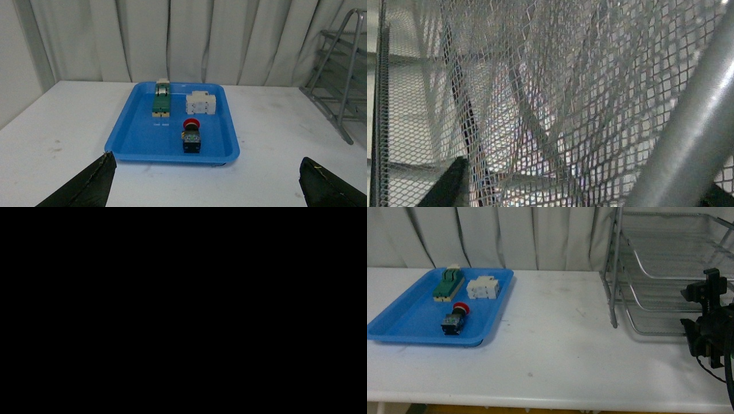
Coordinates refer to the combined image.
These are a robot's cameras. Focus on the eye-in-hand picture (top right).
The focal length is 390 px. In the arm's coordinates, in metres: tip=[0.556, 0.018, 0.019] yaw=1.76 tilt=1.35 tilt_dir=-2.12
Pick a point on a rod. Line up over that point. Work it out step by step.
Rod: at (697, 99)
Spot straight below the gripper: (544, 160)
Error right in the picture ≈ 0.036 m
Error up in the picture ≈ 0.012 m
Picture right, in the arm's axes = (cos(yaw), sin(yaw)) = (cos(1.76), sin(1.76)) = (-0.188, 0.982)
Picture up, in the arm's axes = (-sin(yaw), cos(yaw)) = (-0.982, -0.188)
Move = error right * picture right + error up * picture up = 0.036 * (-0.188, 0.982) + 0.012 * (-0.982, -0.188) = (-0.019, 0.033) m
Target = tip + move = (0.556, 0.018) + (-0.019, 0.033) = (0.537, 0.051) m
Distance to move = sqrt((-0.019)^2 + 0.033^2) = 0.038 m
Already lined up (within 0.02 m)? 0.038 >= 0.02, so no
